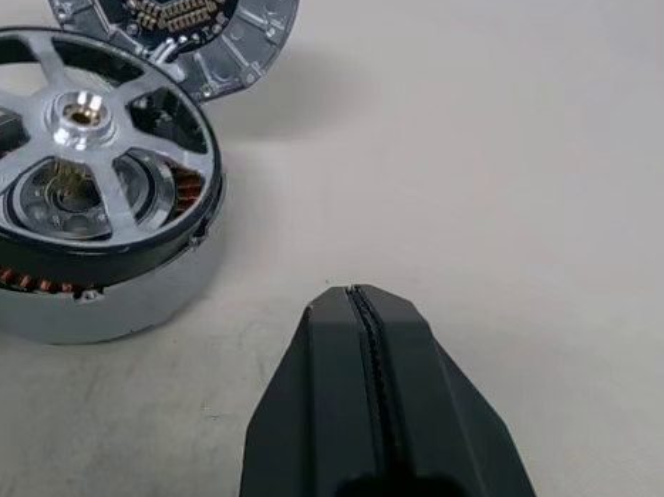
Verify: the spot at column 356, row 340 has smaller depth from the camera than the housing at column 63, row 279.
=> yes
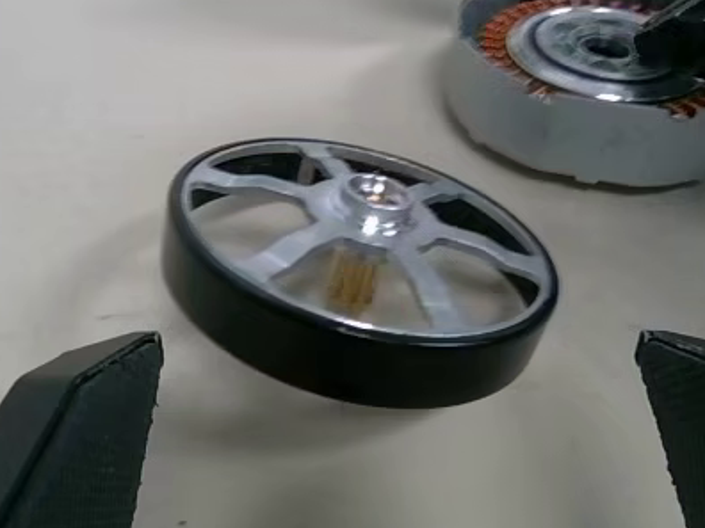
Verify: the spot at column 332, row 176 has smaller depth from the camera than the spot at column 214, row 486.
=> no
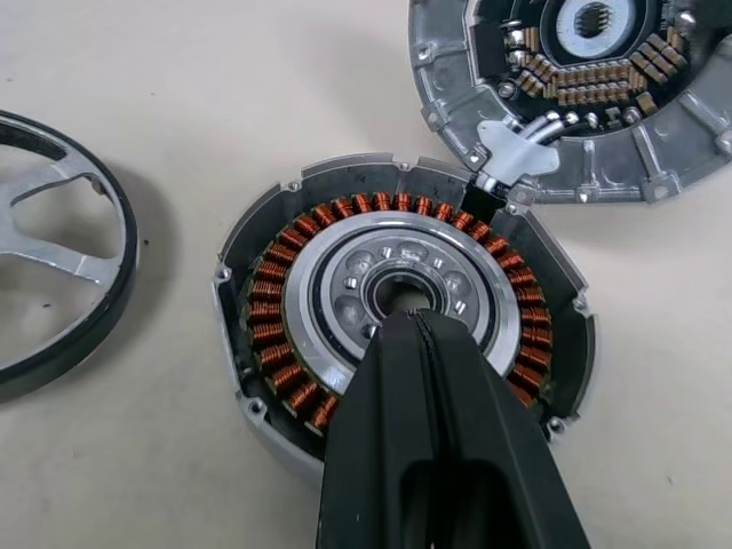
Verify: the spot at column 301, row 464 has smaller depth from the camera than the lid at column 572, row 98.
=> yes
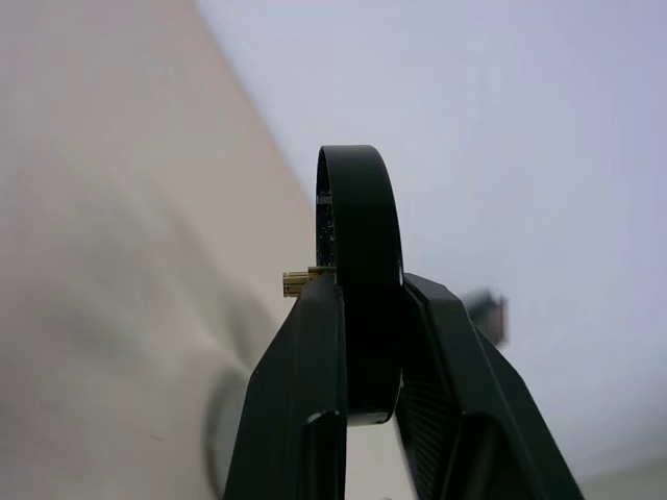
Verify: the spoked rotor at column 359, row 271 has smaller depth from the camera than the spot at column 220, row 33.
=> yes
